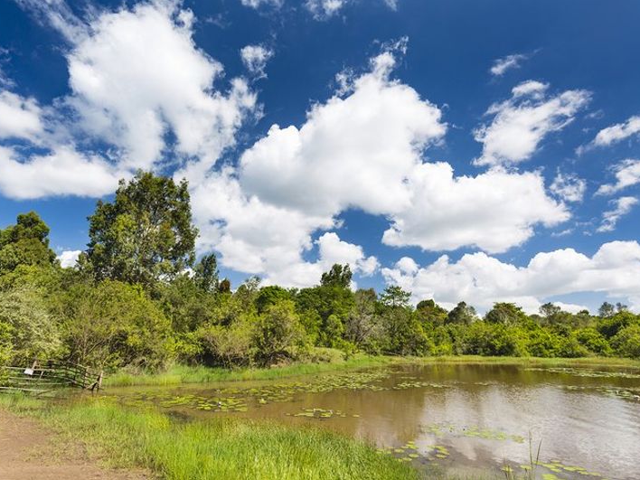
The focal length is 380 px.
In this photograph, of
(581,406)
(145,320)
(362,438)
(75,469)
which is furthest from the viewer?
(145,320)

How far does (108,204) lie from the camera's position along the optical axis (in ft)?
126

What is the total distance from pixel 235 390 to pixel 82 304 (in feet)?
38.8

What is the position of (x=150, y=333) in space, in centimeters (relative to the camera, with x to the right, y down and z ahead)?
(-1245, 685, 2722)

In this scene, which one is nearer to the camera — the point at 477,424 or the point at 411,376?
the point at 477,424

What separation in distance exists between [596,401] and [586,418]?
19.9ft

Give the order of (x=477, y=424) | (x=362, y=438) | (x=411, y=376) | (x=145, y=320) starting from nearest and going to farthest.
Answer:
(x=362, y=438)
(x=477, y=424)
(x=145, y=320)
(x=411, y=376)

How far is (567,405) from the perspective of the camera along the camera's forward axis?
22.3 metres

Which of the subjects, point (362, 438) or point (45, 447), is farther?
point (362, 438)

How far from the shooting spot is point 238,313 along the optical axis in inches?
1348

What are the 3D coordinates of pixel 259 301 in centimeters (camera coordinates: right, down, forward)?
(-825, 843, 5123)

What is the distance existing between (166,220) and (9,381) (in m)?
23.3

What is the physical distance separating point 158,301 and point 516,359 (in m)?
54.6

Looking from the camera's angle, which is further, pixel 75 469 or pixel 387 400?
pixel 387 400

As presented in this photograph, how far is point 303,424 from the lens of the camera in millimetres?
16141

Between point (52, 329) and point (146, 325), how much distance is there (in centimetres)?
718

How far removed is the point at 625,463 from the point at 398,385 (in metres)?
17.9

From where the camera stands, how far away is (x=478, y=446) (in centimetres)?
1394

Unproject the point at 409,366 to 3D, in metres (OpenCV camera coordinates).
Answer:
(11.37, 16.15, 48.65)

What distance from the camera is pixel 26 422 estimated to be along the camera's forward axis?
38.0 ft

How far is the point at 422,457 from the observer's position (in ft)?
40.6

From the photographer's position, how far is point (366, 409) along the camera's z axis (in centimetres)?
2036

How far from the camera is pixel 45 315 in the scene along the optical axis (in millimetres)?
19969
